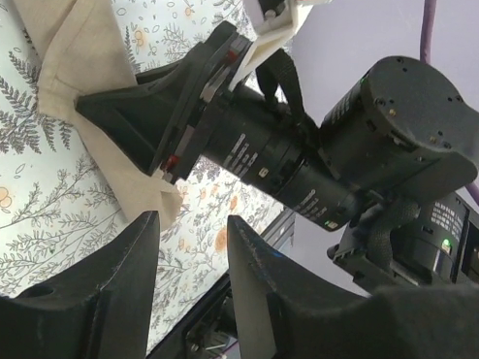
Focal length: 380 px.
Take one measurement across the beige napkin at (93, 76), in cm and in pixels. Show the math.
Real span ≈ 6.8 cm
Edges: (38, 96), (129, 64)
Span in the image = √((129 − 38)² + (96 − 64)²) = 96 px
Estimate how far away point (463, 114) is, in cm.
18.5
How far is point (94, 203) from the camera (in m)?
0.34
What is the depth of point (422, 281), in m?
0.23
